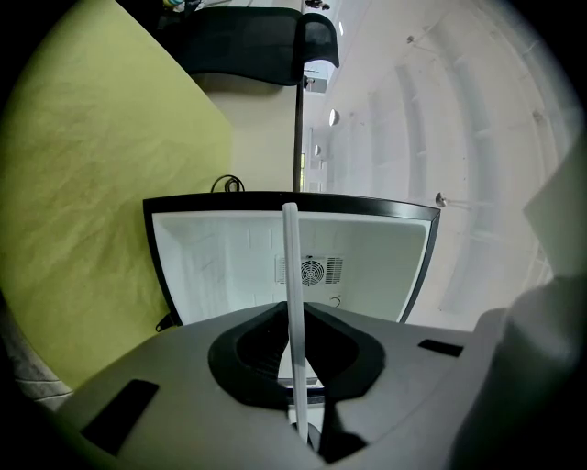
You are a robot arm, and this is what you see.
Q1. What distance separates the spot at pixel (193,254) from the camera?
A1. 21.9cm

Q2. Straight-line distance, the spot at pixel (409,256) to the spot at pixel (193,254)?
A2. 38.2cm

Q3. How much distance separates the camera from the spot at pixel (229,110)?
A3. 42.7cm

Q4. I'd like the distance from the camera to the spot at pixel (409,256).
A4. 19.8cm

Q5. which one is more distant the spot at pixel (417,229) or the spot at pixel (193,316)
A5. The spot at pixel (193,316)

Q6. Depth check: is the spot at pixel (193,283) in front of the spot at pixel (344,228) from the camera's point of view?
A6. Yes

